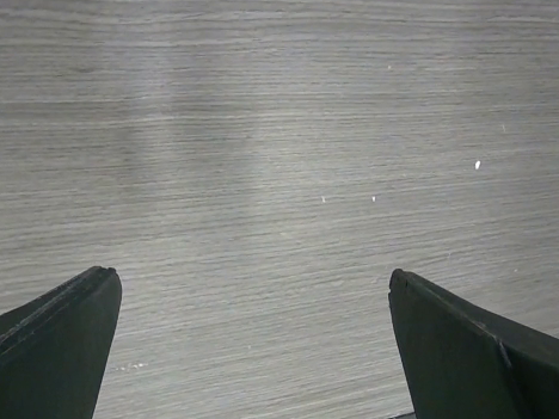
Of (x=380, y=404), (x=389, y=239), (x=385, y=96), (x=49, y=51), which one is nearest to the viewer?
(x=49, y=51)

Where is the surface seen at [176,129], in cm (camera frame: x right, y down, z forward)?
(-5.3, -4.1, 24.1)

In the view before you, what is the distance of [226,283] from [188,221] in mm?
45

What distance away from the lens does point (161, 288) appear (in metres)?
0.260

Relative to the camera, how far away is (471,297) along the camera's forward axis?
0.347 m

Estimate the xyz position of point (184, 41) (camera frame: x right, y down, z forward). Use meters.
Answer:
(-0.047, -0.083, 0.231)

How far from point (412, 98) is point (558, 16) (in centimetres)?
11.9

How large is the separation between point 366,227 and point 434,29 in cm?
12.4

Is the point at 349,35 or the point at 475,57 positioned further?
the point at 475,57

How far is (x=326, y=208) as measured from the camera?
284 mm

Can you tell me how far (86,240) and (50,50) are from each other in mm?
93

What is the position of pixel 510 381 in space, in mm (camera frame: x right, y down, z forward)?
(39, 29, 79)

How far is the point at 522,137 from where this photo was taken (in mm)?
325

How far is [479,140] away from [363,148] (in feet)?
0.285

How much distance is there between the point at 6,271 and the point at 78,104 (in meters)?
0.091

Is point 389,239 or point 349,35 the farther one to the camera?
point 389,239

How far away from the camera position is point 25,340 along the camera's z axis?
0.087 meters

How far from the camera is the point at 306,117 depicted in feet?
0.869

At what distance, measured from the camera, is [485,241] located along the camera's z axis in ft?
1.108

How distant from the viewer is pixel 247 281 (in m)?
0.278

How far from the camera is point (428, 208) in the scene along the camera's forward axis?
0.311 metres

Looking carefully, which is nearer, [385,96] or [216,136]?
[216,136]

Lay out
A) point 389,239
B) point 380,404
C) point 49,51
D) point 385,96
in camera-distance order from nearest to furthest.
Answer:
point 49,51
point 385,96
point 389,239
point 380,404
